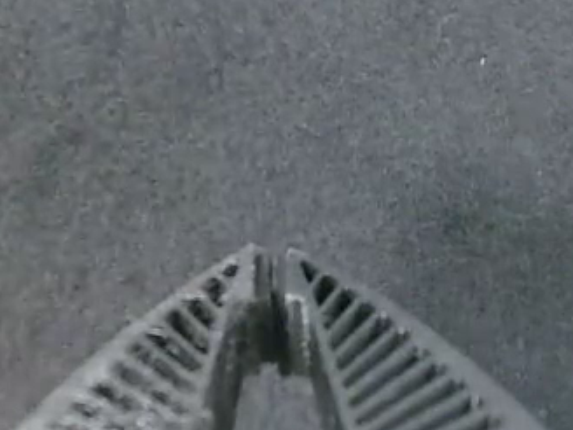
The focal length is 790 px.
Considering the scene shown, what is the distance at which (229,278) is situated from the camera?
12.7cm

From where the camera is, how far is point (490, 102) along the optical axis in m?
0.188

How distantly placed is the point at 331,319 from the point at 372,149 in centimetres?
7.9

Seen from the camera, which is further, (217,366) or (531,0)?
(531,0)

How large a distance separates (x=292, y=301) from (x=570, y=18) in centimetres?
11.6

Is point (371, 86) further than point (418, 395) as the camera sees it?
Yes

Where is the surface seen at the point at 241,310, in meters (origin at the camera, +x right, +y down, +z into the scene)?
(-0.007, 0.014, 0.119)

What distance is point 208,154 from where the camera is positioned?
0.632 feet

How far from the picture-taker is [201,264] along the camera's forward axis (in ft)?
0.607

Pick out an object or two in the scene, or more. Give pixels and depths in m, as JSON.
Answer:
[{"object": "black cloth", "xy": [488, 23], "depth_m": 0.194}]

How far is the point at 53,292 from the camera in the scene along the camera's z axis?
0.615 feet

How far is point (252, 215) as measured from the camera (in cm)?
18.7

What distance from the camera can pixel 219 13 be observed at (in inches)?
8.00

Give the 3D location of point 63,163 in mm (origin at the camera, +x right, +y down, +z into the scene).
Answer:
(-54, -13, 196)

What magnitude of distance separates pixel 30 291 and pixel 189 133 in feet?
0.168

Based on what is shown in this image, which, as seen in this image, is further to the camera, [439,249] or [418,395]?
[439,249]

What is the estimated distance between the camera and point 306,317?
11.9 centimetres

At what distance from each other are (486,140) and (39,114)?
110 mm
